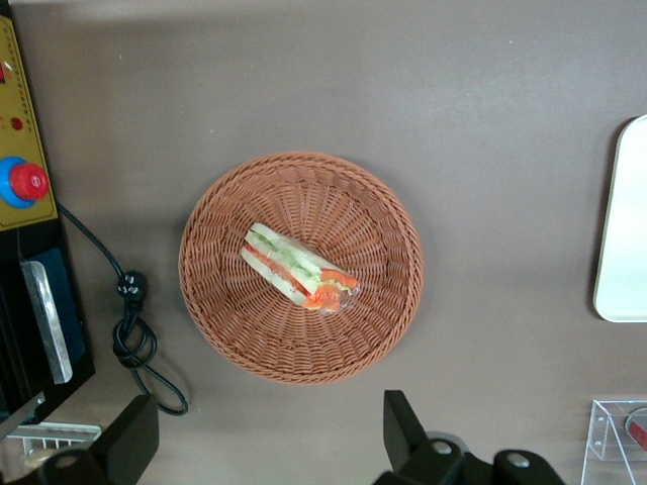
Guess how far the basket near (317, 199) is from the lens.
49.2 cm
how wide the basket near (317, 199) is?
29.4 cm
